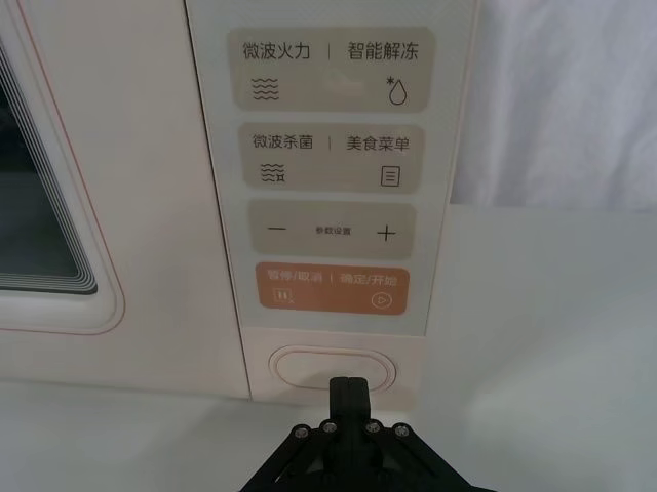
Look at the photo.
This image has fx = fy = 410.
[request] The surface at (596, 146) — depth?
[reply] 0.45 metres.
[request] Calculate the distance from the surface at (69, 316) to the orange button at (331, 288).
[reply] 0.13 metres.
[request] Measure how far the surface at (596, 146) and the surface at (123, 302) are from each other.
[reply] 0.50 metres.
[request] What's the z-distance of the surface at (69, 316) from the camera?
[reply] 0.19 metres.
[request] Find the depth of the orange button at (331, 288).
[reply] 0.16 metres.
